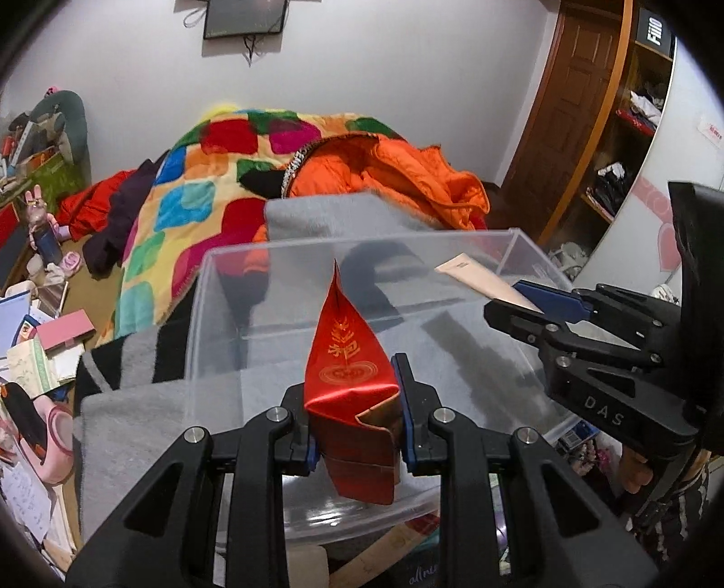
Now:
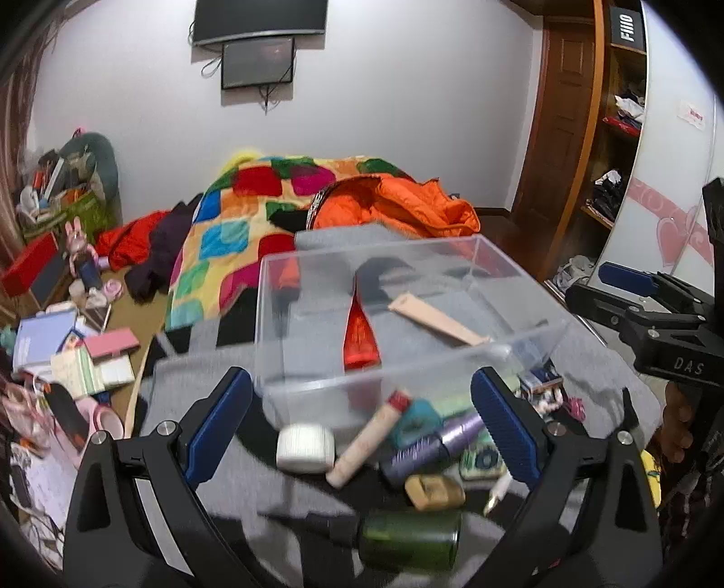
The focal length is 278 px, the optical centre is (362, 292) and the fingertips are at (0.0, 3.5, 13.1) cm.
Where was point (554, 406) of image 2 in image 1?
[589, 467]
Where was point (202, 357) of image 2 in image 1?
[134, 396]
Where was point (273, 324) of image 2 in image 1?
[227, 345]
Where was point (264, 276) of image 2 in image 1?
[205, 282]
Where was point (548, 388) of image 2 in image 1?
[583, 445]
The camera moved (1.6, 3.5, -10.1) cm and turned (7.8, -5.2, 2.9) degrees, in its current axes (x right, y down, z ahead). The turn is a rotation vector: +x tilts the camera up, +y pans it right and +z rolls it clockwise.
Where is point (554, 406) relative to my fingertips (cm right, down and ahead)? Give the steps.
In image 1: (589, 467)
Lens distortion: too large to triangulate
Depth ≈ 19.3 cm
Right of the camera ≈ 17.6 cm
Down from the camera ≈ 10.5 cm
From the fingertips = (right, down, depth) - fingertips = (17.6, 10.5, 19.3) - (0.0, 3.5, 13.1) = (17.6, 7.0, 6.2) cm
Between the fingers? no
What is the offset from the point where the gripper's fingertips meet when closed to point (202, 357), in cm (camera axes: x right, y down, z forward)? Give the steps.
In image 1: (134, 396)
Lens distortion: too large to triangulate
Depth ≈ 23.7 cm
Right of the camera ≈ -15.9 cm
Down from the camera ≈ 6.4 cm
From the fingertips = (right, down, depth) - fingertips = (-15.9, 6.4, 23.7) - (0.0, 3.5, 13.1) = (-15.9, 2.9, 10.6) cm
Between the fingers? no
